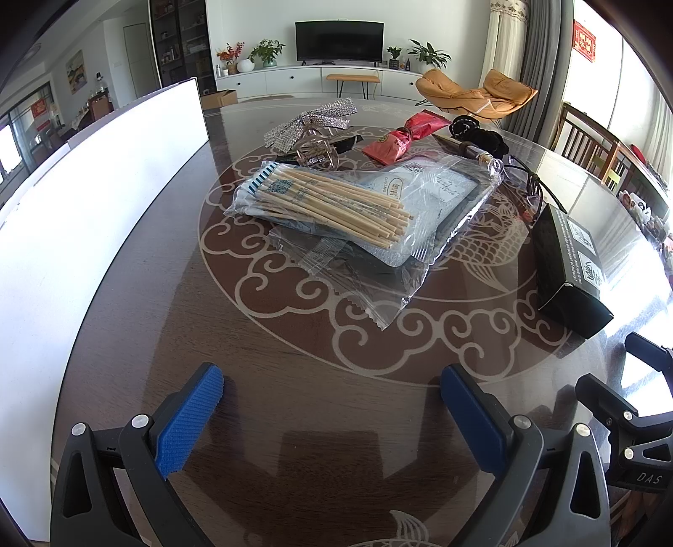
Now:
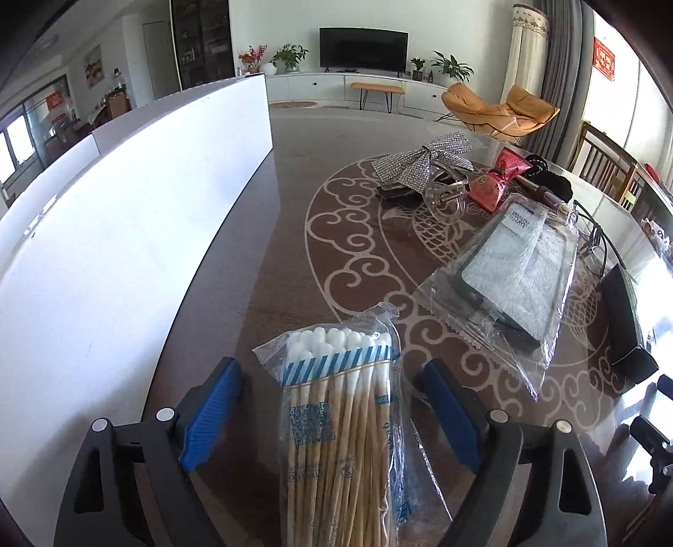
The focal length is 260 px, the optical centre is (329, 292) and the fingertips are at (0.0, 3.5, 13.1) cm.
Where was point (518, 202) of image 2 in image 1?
[425, 155]
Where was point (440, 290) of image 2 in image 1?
[289, 228]
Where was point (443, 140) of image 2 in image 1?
[327, 107]
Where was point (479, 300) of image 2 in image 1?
[320, 231]
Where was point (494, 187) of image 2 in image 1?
[393, 143]
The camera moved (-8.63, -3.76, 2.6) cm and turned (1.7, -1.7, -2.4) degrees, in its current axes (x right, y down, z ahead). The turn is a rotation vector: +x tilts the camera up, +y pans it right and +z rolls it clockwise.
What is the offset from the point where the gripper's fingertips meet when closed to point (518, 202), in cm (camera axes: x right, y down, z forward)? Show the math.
In image 1: (425, 155)
Lens distortion: too large to triangulate
Depth by eye ≈ 20.7 cm
Right of the camera ≈ 19.8 cm
Down from the camera ≈ -9.5 cm
From the fingertips = (right, down, depth) - fingertips = (19.8, -9.5, 20.7) - (0.0, 3.5, 13.1) = (19.8, -13.0, 7.6) cm
Between the fingers? no
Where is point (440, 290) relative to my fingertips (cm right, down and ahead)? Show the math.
In image 1: (289, 228)
Lens distortion: small
Without the rotation = (289, 228) rotated by (-1.7, 1.7, 2.4) degrees = (300, 235)
Disparity in x = 300 - 440 = -140 px
Pixels from centre = 300 - 329 = -29 px
Depth = (focal length × move right - pixels from centre × move ahead) / disparity = (260 × (-8.63) - (-29) × 2.6) / (-140) = (-2243.8 - (-75.4)) / (-140) = -2168.4 / (-140) = 15.5 cm
Right of the camera ≈ 7.0 cm
Down from the camera ≈ -0.1 cm
From the fingertips = (right, down, depth) - fingertips = (7.0, -0.1, 15.5) - (0.0, 3.5, 13.1) = (7.0, -3.6, 2.4) cm
Between the fingers? no
